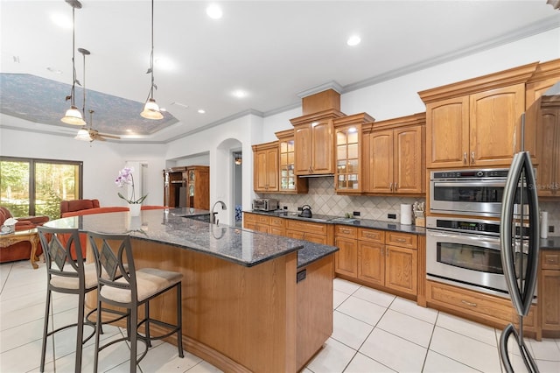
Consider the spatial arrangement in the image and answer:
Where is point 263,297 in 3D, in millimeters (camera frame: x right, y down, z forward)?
(-109, 746, 1492)

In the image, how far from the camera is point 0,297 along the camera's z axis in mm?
2854

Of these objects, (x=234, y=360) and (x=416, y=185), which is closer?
(x=234, y=360)

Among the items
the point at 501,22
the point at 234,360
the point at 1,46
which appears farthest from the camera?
the point at 1,46

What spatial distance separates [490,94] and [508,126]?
37 centimetres

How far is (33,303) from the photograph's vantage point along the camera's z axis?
272 centimetres

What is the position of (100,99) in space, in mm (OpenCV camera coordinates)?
(-3783, -1832, 4660)

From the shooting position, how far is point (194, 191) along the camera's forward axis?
6.79 meters

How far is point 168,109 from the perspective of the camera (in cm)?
504

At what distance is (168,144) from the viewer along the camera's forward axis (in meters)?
8.03

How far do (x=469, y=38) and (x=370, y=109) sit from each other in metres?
1.34

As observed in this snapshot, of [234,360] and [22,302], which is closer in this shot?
[234,360]

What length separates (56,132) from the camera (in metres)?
6.64

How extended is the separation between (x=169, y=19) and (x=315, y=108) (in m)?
2.38

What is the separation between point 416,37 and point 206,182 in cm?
614

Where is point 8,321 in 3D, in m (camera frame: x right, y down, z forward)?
(-2.85, 1.42, 2.32)

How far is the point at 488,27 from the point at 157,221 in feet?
13.7

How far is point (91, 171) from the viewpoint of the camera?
7414 mm

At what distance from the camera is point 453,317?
7.84 ft

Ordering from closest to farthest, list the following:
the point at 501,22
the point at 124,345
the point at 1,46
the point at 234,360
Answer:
the point at 234,360 < the point at 124,345 < the point at 501,22 < the point at 1,46

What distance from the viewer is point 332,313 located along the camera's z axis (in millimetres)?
1917

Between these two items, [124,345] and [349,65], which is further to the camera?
[349,65]

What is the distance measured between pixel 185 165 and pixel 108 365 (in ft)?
24.7
